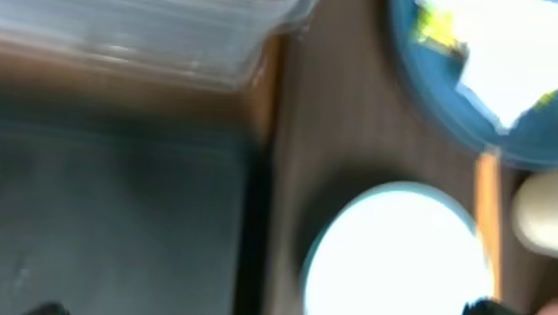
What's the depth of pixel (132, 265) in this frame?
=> 11 inches
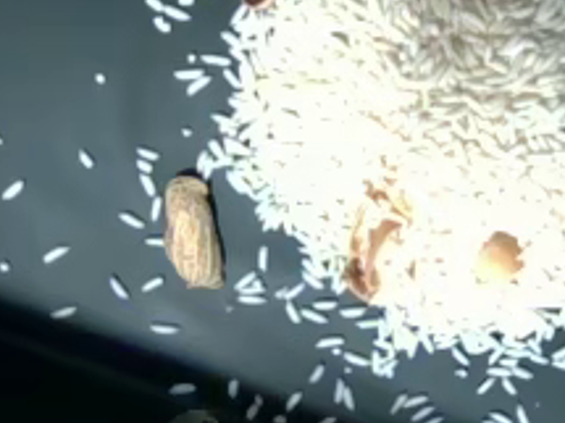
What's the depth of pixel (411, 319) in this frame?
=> 8 inches
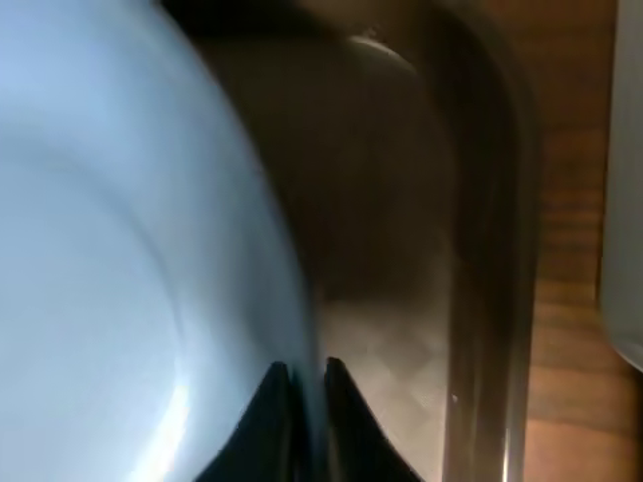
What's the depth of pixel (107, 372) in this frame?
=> 5 inches
